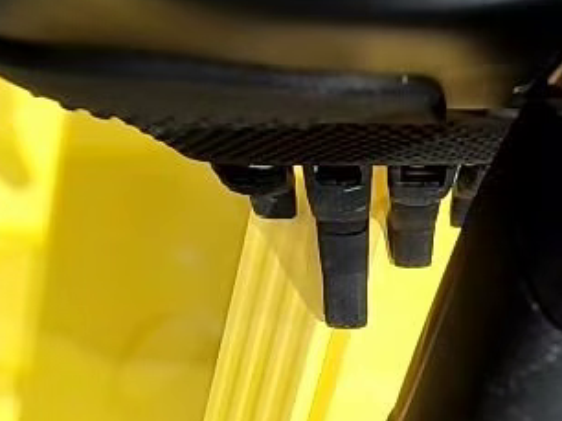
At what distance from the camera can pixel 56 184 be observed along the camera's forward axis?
1.818 feet

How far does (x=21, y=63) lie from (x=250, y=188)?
6.9 cm

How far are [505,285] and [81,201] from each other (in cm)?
55.3

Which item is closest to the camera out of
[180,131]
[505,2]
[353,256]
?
[505,2]

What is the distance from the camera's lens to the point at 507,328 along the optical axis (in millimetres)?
57

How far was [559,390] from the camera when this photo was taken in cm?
5.5

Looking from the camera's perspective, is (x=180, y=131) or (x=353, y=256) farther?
(x=353, y=256)

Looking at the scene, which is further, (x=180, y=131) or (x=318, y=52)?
(x=180, y=131)

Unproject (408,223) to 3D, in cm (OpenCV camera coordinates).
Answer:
(3.5, 0.4, 14.8)

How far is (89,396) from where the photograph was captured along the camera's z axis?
2.031ft

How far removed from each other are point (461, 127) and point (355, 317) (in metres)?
0.09

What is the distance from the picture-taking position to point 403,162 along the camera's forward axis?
3.47 inches

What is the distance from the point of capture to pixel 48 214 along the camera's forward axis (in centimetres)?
55.6

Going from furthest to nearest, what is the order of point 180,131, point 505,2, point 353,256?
point 353,256, point 180,131, point 505,2

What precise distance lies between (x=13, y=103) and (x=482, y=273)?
1.729ft

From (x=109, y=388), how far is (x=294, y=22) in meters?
0.64

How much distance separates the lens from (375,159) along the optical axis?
8.7cm

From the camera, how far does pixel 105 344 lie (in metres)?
0.61

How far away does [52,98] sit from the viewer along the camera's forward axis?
0.254 feet

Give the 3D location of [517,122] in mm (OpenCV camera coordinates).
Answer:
(26, -10, 60)

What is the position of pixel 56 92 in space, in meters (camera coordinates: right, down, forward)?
(-0.026, -0.013, 0.075)
